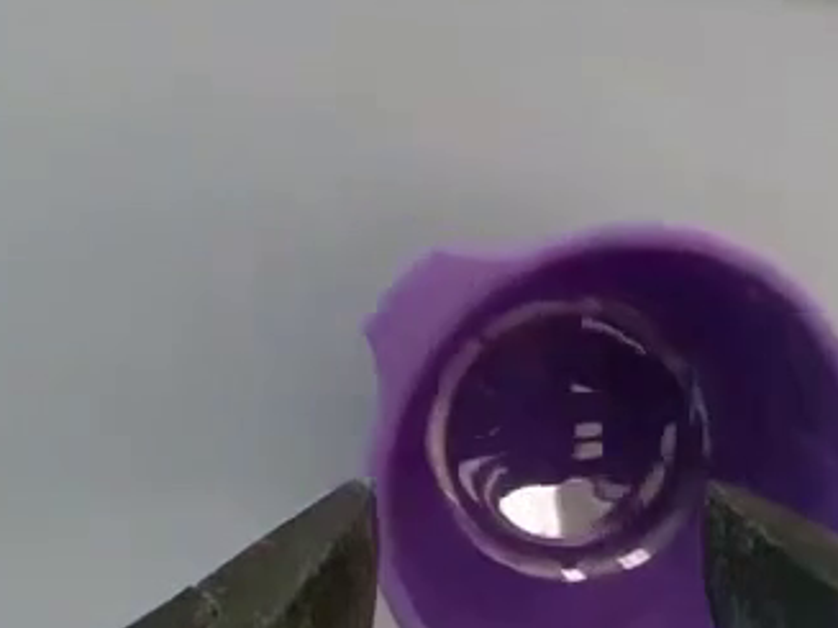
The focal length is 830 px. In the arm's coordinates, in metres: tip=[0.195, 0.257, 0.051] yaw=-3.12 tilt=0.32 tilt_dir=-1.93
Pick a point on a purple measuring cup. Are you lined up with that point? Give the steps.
Purple measuring cup: at (626, 452)
Where the gripper would land: (491, 463)
Error right in the image ≈ 0.026 m
Error up in the image ≈ 0.001 m
Image right, in the arm's axes = (cos(yaw), sin(yaw)) = (cos(-3.12), sin(-3.12)) = (-1.000, -0.022)
Image up, in the arm's axes = (-sin(yaw), cos(yaw)) = (0.022, -1.000)
Move = error right * image right + error up * image up = 0.026 * (-1.000, -0.022) + 0.001 * (0.022, -1.000) = (-0.026, -0.002) m
Goal = tip + move = (0.195, 0.257) + (-0.026, -0.002) = (0.169, 0.255) m
Distance to move = sqrt((-0.026)^2 + (-0.002)^2) = 0.026 m
Lined up (within 0.02 m)? 0.026 >= 0.02, so no
